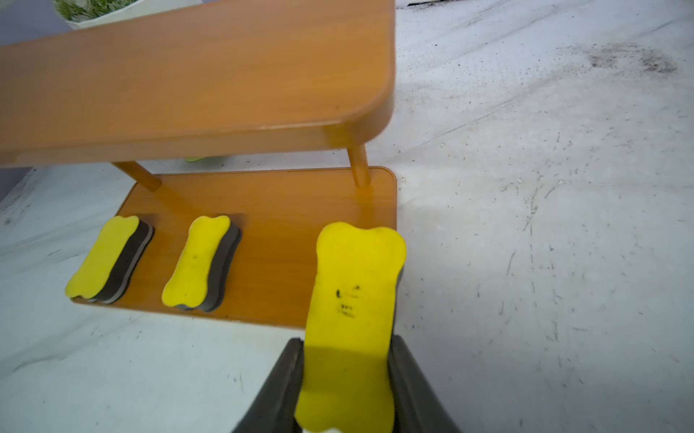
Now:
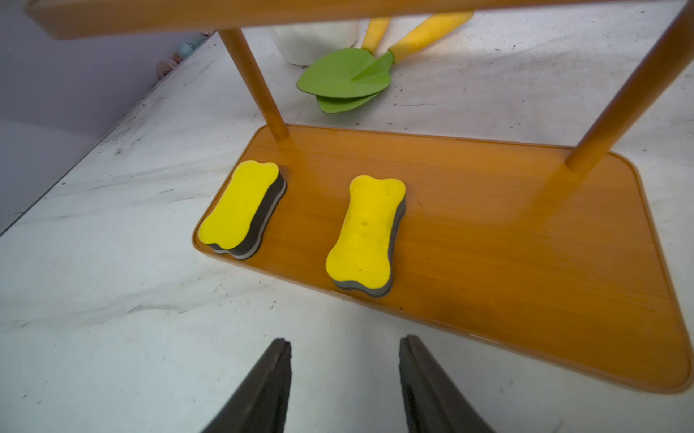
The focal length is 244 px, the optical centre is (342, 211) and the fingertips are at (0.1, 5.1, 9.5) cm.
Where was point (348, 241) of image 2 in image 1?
[180, 273]
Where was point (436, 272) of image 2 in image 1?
[255, 283]
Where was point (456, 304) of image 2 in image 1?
[265, 304]
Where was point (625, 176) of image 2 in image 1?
[390, 184]
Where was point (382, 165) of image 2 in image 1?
[231, 201]
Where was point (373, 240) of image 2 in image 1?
[199, 269]
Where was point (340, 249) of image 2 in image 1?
[174, 281]
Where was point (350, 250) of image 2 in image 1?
[181, 280]
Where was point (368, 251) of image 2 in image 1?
[194, 278]
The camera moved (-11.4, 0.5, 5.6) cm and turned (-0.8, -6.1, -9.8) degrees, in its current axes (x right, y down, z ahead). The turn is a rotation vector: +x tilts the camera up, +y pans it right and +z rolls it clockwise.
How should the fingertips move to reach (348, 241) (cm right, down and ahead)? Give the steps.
Match in image 1: (180, 273)
Lens distortion: small
Corrected for the turn = (180, 273) rotated by (0.8, 6.1, 9.8) degrees = (208, 241)
Shift in x = 208 - 348 = -140 px
Pixels from centre = 208 - 342 = -134 px
Depth = (focal length · move right - pixels from centre · move ahead) / shift = (244 · (-11.4) - (-134) · 5.6) / (-140) = (-2781.6 - (-750.4)) / (-140) = -2031.2 / (-140) = 14.5 cm
Right of the camera ≈ 0.3 cm
Down from the camera ≈ 1.6 cm
From the fingertips = (right, down, depth) - fingertips = (0.3, 1.6, 14.5) - (0.1, 5.1, 9.5) = (0.2, -3.5, 5.0) cm
Would closing now pinch that exact spot? no
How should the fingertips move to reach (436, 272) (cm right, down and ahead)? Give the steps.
Match in image 1: (255, 283)
Lens distortion: small
Corrected for the turn = (255, 283) rotated by (0.8, 6.1, 9.8) degrees = (273, 264)
Shift in x = 273 - 436 = -163 px
Pixels from centre = 273 - 342 = -69 px
Depth = (focal length · move right - pixels from centre · move ahead) / shift = (244 · (-11.4) - (-69) · 5.6) / (-163) = (-2781.6 - (-386.4)) / (-163) = -2395.2 / (-163) = 14.7 cm
Right of the camera ≈ 5.6 cm
Down from the camera ≈ 3.4 cm
From the fingertips = (right, down, depth) - fingertips = (5.6, 3.4, 14.7) - (0.1, 5.1, 9.5) = (5.5, -1.7, 5.2) cm
Would closing now pinch that exact spot? no
